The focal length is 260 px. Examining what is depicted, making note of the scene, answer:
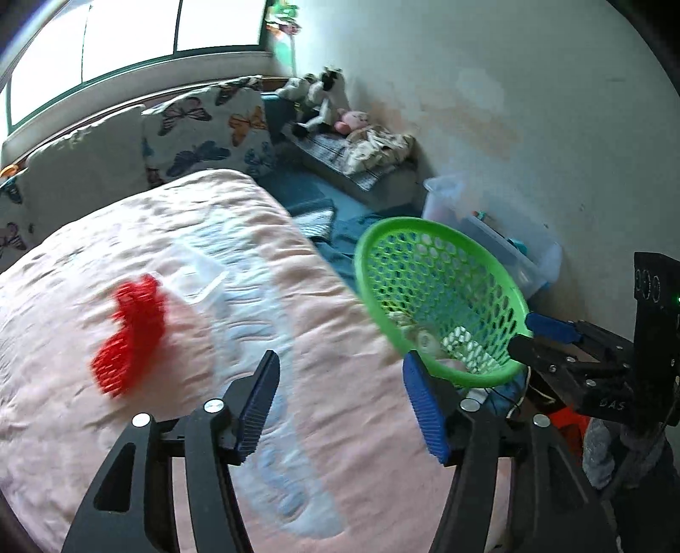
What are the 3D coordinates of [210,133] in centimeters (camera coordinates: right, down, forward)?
(-50.6, -61.4, 80.9)

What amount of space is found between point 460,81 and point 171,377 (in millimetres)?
1094

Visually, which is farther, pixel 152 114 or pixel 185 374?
pixel 152 114

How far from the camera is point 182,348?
20.1 centimetres

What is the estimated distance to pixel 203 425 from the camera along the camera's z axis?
6.3 centimetres

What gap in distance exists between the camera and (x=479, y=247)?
1.242 feet

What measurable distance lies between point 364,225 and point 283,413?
2.532 feet

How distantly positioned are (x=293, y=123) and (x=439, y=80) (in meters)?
0.713

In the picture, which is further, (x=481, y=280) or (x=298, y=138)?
(x=298, y=138)

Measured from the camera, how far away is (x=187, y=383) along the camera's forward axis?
7.14 inches

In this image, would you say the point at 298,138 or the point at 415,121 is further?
the point at 298,138

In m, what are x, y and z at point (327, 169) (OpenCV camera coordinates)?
(-0.047, -0.519, 1.052)

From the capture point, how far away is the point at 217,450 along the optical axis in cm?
5.6

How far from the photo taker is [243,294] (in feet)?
0.833

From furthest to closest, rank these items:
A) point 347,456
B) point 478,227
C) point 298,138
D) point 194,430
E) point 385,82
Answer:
1. point 298,138
2. point 385,82
3. point 478,227
4. point 347,456
5. point 194,430

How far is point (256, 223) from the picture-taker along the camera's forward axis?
33.0cm

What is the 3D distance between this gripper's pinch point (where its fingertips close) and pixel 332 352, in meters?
0.097

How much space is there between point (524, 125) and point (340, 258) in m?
0.758

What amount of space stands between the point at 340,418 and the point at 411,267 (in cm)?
31.0

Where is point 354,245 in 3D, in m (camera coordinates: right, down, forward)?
(0.049, -0.135, 0.802)

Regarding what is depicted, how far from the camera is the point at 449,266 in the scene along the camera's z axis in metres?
0.420

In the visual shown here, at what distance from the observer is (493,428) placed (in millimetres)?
61

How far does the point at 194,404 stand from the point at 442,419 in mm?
186

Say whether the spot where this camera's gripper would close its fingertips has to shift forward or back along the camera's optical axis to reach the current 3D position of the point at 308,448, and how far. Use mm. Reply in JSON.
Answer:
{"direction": "forward", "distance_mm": 38}

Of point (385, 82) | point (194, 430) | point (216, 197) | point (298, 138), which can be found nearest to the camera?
point (194, 430)

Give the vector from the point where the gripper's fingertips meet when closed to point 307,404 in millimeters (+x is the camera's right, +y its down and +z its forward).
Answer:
(-25, 56, 61)

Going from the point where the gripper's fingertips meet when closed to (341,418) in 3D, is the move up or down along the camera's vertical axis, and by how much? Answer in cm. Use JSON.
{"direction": "down", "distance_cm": 6.7}
